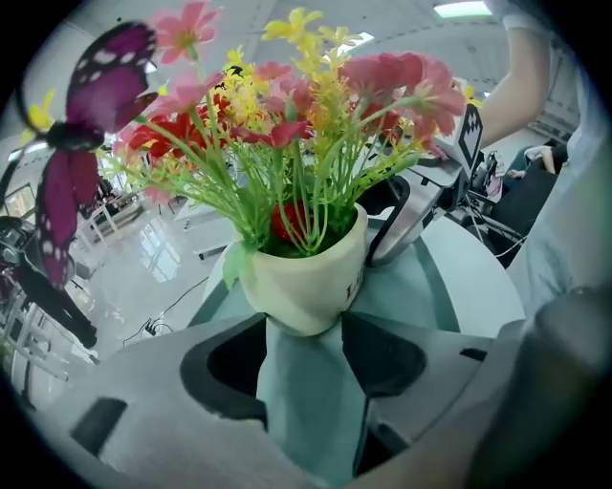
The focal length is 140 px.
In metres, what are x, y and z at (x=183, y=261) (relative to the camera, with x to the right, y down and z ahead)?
(-1.230, 0.176, 1.177)

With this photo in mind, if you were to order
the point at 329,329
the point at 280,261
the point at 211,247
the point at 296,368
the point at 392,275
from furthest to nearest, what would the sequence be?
1. the point at 211,247
2. the point at 392,275
3. the point at 329,329
4. the point at 296,368
5. the point at 280,261

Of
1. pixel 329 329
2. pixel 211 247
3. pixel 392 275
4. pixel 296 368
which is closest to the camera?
pixel 296 368

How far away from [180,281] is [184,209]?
2.054 ft

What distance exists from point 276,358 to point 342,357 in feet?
0.181

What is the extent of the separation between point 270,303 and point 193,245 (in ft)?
4.225

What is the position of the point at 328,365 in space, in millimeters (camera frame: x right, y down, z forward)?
(18, 99, 96)

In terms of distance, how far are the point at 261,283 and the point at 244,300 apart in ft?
0.299

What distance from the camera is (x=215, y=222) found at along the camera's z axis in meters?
1.025

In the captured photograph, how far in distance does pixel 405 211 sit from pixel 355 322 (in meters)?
0.095

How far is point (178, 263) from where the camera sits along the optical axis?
3.819ft

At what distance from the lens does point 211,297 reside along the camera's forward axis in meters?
0.146

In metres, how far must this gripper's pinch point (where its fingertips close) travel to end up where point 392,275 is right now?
0.107

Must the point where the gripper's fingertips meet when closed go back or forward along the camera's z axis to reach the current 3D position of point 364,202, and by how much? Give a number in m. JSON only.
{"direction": "forward", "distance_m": 0.059}

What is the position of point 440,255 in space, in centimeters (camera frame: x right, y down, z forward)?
(20.6, 1.8, 17.5)

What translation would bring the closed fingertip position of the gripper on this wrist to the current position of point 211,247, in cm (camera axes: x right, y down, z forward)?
(-81.6, -1.8, 99.4)

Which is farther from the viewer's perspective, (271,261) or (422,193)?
(422,193)

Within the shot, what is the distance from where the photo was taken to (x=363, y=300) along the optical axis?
0.138 meters

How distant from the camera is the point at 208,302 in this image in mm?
141

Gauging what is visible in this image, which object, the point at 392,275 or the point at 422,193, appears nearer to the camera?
the point at 422,193

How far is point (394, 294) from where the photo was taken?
13.8 cm

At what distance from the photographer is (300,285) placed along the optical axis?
7.8 centimetres

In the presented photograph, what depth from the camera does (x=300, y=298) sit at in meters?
0.083

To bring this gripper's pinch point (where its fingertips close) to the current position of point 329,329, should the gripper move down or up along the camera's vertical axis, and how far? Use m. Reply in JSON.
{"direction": "down", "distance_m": 0.026}

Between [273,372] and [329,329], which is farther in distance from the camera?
[329,329]

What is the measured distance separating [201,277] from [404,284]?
1.353m

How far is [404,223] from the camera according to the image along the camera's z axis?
0.339 ft
